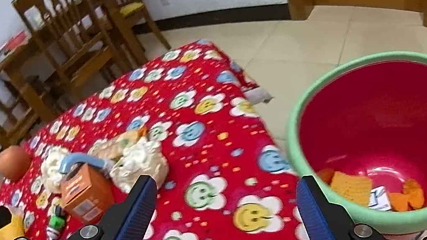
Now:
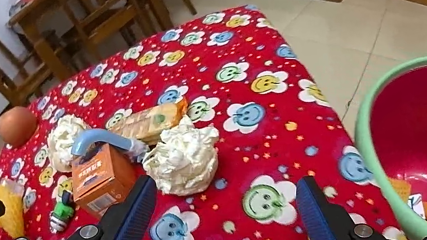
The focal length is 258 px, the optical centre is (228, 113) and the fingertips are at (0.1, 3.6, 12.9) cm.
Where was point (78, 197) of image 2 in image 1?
[65, 204]
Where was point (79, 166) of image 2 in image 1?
[66, 182]
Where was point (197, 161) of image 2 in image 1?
[146, 166]
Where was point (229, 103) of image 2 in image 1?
[179, 125]
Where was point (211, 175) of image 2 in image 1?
[161, 178]
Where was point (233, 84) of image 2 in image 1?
[182, 110]
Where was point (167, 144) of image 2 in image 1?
[127, 158]
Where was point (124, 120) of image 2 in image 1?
[100, 147]
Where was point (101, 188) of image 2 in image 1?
[82, 194]
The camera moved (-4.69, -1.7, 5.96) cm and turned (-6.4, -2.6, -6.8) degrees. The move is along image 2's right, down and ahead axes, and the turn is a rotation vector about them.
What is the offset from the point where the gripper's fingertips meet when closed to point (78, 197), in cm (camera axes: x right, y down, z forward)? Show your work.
Same point in image 1: (65, 204)
Lens distortion: too large to triangulate
Depth by eye ≈ 16.8 cm
Right of the camera ≈ -11.7 cm
Down from the camera ≈ 6.6 cm
From the fingertips = (right, down, depth) - fingertips = (-11.7, 6.6, 16.8) - (0.1, 3.6, 12.9) = (-11.8, 3.0, 3.9) cm
If I closed now, would that point be between the fingertips? no
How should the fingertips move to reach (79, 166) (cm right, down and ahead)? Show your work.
Same point in image 1: (66, 182)
Lens distortion: too large to triangulate
Depth by eye ≈ 19.0 cm
Right of the camera ≈ -12.7 cm
Down from the camera ≈ 4.6 cm
From the fingertips = (right, down, depth) - fingertips = (-12.7, 4.6, 19.0) - (0.1, 3.6, 12.9) = (-12.8, 1.0, 6.1) cm
If I closed now, would that point be between the fingertips? no
